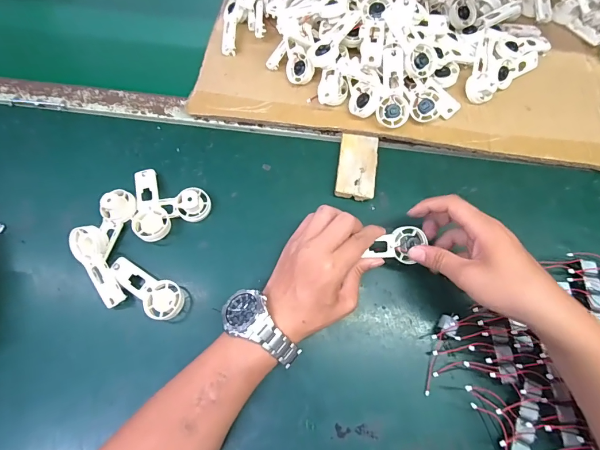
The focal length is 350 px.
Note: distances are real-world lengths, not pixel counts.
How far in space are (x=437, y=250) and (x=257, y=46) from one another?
0.38 meters

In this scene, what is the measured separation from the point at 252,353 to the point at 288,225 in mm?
157

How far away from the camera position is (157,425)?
1.010 ft

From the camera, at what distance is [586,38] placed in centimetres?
53.2

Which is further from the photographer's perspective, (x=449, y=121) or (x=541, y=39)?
(x=541, y=39)

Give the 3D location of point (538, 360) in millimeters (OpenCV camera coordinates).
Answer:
(251, 141, 378)

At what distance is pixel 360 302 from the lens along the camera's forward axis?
1.326 feet

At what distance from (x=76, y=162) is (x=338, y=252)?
364 millimetres

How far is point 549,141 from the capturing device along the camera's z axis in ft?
1.49

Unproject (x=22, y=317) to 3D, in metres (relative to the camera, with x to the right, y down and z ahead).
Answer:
(-0.301, 0.099, 0.379)

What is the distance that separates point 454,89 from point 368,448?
1.479 feet

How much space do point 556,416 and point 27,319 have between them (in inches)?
22.07

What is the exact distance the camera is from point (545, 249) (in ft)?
1.44

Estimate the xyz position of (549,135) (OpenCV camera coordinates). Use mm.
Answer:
(331, -119, 460)

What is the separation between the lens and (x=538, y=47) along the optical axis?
1.644ft

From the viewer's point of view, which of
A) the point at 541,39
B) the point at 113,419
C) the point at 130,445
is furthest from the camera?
the point at 541,39

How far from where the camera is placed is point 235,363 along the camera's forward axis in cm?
32.9

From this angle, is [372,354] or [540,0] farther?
[540,0]

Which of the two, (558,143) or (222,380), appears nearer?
(222,380)

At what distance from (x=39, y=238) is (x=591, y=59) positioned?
808mm

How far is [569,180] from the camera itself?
0.46 m

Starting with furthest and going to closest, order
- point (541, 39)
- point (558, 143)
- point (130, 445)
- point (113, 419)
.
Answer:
point (541, 39) > point (558, 143) > point (113, 419) > point (130, 445)

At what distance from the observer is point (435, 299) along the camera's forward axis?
40.2cm
